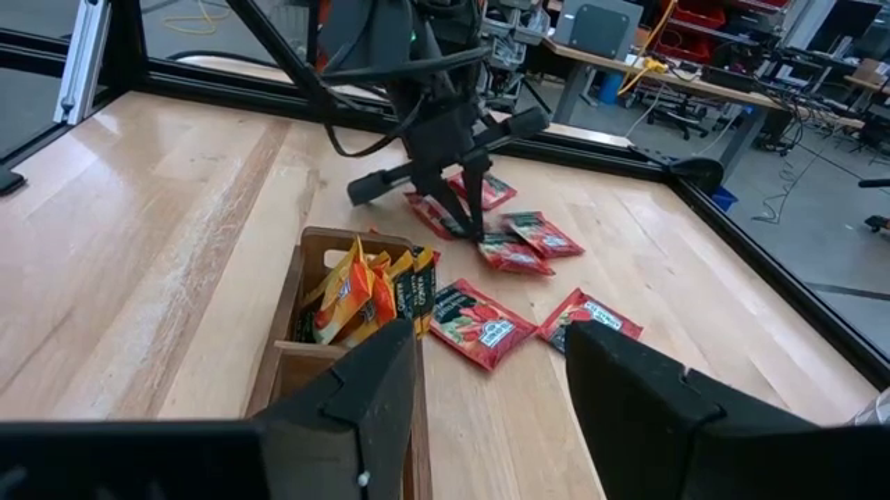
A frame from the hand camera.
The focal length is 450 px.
### To line up with the red strawberry sachet at <536, 229>, does the gripper go right or left?
1: left
2: right
2

### Is the red tea sachet at <477, 325> farther than 17 cm from the gripper's fingertips by straight-line distance?
1: Yes
2: No
1

### With respect to the picture, does the red strawberry sachet at <536, 229> head down or up to reach the red tea sachet at <477, 325>?
1: down
2: up
1

